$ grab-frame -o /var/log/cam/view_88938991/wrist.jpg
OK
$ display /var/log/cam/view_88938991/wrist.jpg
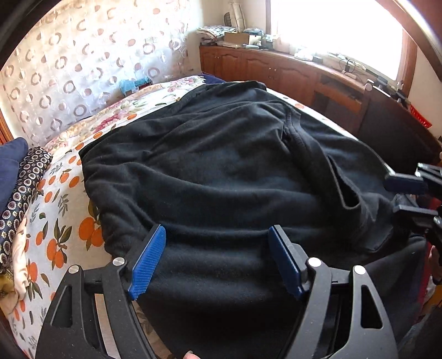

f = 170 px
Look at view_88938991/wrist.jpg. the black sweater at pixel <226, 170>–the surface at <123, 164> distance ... 3.9 inches
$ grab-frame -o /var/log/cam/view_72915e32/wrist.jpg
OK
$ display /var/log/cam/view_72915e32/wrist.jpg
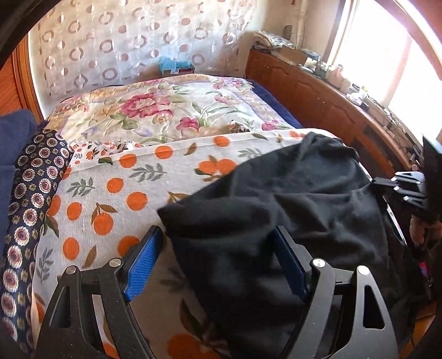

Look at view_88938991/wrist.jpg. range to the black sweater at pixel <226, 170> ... 5.9 inches
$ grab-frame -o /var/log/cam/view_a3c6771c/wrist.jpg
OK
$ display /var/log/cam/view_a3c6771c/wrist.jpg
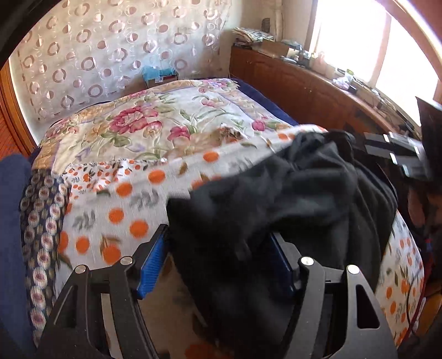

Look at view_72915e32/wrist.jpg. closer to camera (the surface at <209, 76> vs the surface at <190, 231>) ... the surface at <190, 231>
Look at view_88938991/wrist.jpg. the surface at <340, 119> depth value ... 35.6 inches
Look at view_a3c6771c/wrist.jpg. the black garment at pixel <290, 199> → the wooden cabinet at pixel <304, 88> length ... 54.8 inches
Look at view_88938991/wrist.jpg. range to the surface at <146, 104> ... 34.7 inches
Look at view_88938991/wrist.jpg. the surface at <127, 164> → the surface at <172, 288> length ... 4.7 inches
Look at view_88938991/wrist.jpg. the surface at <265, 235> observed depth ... 4.4 inches
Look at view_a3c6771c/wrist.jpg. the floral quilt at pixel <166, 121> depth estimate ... 27.7 inches
